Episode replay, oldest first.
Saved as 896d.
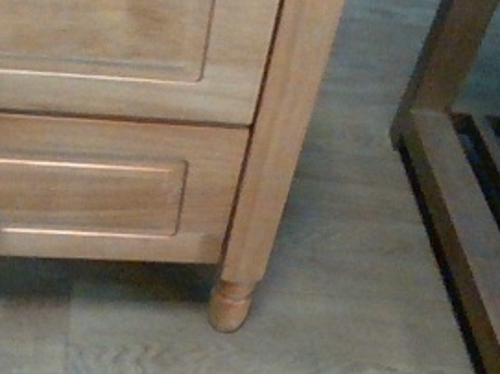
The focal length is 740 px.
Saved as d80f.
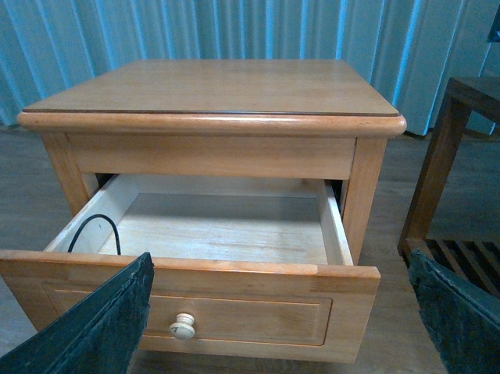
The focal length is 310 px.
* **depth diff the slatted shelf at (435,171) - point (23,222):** -0.290 metres
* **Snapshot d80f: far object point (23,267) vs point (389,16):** point (389,16)
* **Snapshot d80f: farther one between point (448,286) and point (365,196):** point (365,196)
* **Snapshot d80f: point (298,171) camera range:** 0.413 metres
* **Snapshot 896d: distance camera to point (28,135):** 0.496 metres
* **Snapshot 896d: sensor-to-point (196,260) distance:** 0.626 metres
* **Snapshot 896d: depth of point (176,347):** 0.669 metres
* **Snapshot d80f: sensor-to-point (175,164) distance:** 0.421 metres
